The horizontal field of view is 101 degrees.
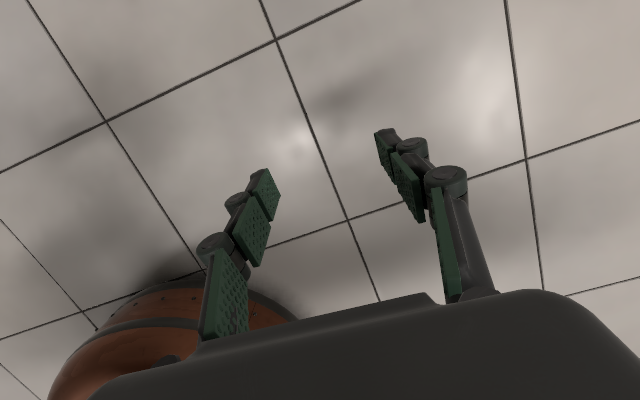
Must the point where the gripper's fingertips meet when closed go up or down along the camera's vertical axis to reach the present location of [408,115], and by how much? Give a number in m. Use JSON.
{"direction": "up", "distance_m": 0.127}

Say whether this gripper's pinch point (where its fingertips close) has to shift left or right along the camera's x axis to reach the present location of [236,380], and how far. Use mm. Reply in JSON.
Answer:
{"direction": "left", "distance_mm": 17}

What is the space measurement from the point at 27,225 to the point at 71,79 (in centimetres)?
33.0

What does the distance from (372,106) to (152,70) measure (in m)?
0.364

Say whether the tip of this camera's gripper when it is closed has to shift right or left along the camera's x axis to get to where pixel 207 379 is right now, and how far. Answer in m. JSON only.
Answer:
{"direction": "left", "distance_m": 0.023}

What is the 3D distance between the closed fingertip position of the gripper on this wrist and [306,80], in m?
0.313

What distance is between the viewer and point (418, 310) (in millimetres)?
47

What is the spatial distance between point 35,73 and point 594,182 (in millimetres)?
977

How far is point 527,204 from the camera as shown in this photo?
487 mm

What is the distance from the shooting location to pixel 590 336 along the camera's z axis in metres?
0.033

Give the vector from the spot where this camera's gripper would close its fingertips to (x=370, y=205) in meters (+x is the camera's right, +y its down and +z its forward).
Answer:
(0.092, 0.025, 0.329)

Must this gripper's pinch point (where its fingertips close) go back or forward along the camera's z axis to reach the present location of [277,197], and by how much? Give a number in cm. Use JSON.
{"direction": "forward", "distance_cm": 2.0}

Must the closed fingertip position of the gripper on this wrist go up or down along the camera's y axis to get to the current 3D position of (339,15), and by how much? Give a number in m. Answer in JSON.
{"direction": "up", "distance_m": 0.261}

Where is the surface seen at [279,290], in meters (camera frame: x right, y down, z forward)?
(-0.089, 0.198, 0.576)

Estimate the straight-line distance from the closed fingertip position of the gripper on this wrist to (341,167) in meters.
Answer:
0.310

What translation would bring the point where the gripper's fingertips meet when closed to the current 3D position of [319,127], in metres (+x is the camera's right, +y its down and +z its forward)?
(-0.004, -0.110, 0.281)

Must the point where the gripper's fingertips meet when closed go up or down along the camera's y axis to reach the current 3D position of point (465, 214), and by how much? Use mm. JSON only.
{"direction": "down", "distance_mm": 20}

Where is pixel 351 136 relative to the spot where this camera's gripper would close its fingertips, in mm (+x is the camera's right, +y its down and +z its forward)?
(51, -95, 285)

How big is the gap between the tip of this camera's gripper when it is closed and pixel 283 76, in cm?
32.1

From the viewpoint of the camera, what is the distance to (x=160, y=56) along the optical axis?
1.379ft
